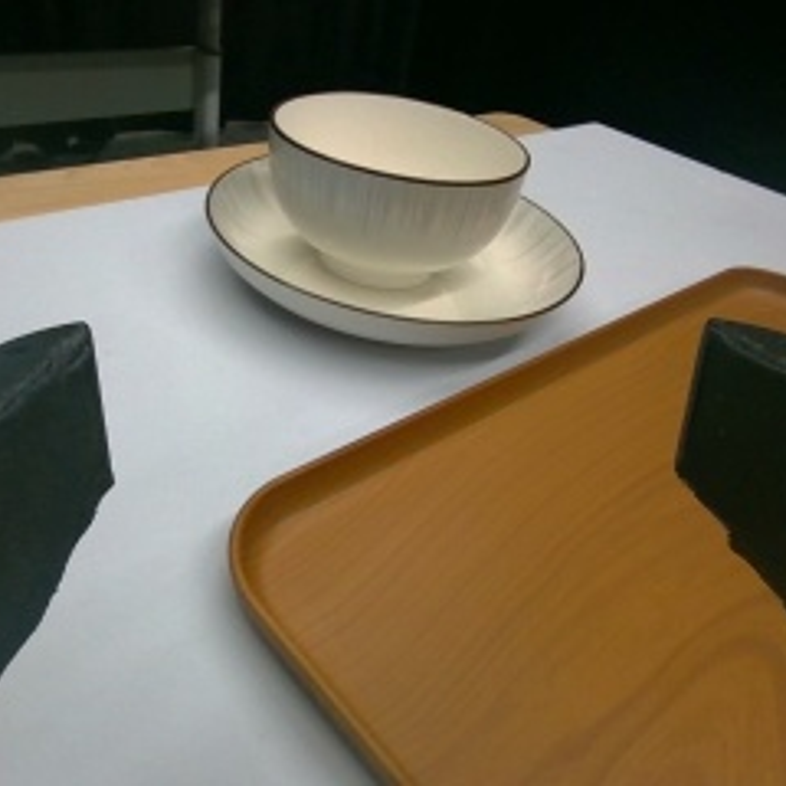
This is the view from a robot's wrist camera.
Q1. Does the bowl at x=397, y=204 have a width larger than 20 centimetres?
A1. no

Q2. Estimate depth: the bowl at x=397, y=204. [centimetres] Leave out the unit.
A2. 27.6

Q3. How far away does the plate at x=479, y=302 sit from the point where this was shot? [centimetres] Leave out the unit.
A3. 33.9

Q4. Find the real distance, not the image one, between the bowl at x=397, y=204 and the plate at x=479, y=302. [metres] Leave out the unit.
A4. 0.082

